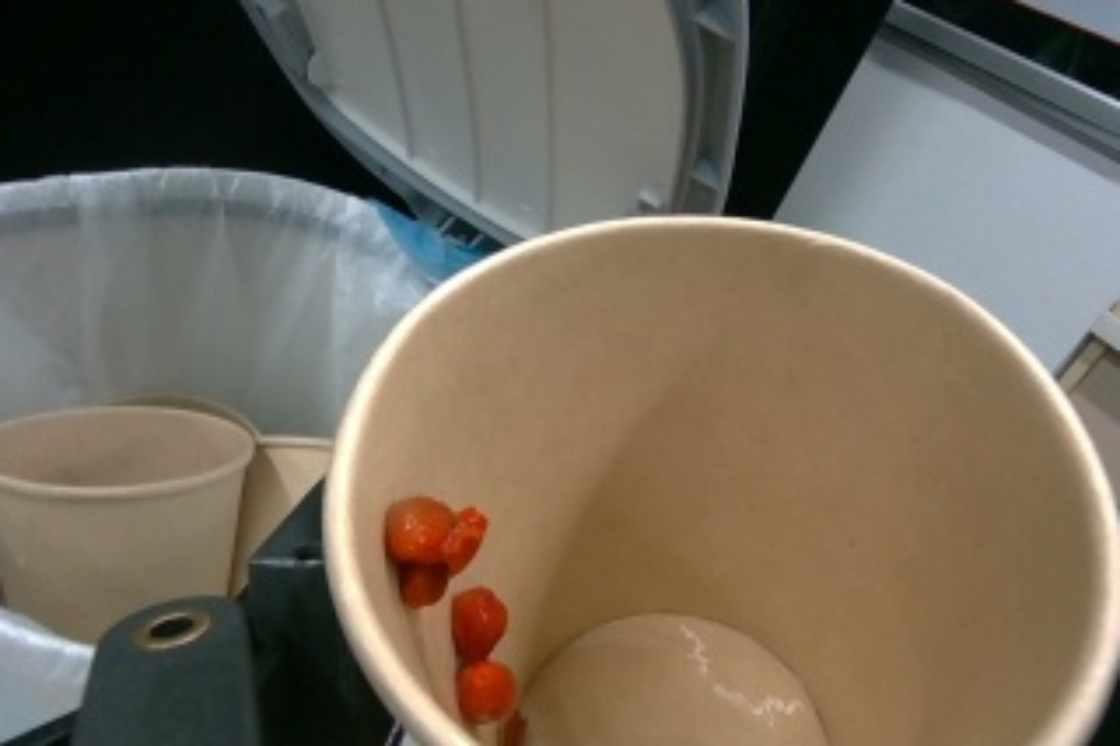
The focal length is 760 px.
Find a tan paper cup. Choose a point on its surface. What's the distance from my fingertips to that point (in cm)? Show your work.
Where the fingertips would meet: at (677, 464), depth ≈ 11.2 cm
Tan paper cup: at (764, 450), depth ≈ 12.6 cm
Ahead = object depth − fingertip depth = 12.6 − 11.2 = 1.4 cm
Right of the fingertips ≈ 1.5 cm
Down from the fingertips ≈ -0.2 cm
Distance = √(ahead² + right² + down²) = √(1.4² + 1.5² + (-0.2)²) = 2.1 cm
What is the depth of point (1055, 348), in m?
1.291
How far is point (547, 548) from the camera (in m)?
0.135
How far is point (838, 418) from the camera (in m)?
0.110
